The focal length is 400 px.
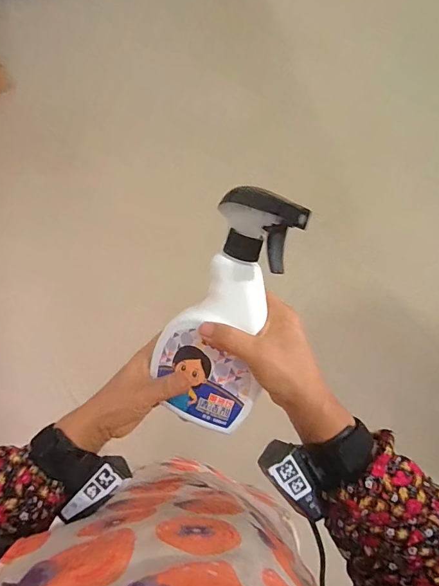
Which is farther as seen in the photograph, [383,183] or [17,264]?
[383,183]

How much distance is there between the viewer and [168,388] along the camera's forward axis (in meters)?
0.363

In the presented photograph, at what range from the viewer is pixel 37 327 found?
63.35 inches

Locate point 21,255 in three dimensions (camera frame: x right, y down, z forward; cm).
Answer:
(-79.5, -15.0, 165.6)

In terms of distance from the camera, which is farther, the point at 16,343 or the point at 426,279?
the point at 426,279

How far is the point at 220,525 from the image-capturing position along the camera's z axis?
1.006 ft

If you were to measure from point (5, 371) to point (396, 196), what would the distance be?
1.961 metres

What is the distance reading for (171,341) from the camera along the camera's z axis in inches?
14.82

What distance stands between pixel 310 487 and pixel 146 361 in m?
0.190

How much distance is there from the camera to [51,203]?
167.6 centimetres

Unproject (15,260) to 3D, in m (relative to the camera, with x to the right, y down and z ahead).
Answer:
(-0.819, -0.127, 1.653)

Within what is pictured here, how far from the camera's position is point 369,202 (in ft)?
6.973

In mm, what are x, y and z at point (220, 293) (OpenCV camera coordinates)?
(1, 1, 350)

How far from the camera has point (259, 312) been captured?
1.165ft

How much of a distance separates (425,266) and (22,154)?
1876mm

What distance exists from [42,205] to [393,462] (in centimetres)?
167.9

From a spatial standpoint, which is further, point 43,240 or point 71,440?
point 43,240

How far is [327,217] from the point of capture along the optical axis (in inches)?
87.90

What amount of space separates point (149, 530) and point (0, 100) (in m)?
2.079

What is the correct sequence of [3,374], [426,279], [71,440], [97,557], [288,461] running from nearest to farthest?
[97,557], [288,461], [71,440], [3,374], [426,279]

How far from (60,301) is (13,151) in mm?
637

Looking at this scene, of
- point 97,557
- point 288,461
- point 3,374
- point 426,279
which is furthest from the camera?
point 426,279

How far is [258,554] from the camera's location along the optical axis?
0.905 ft
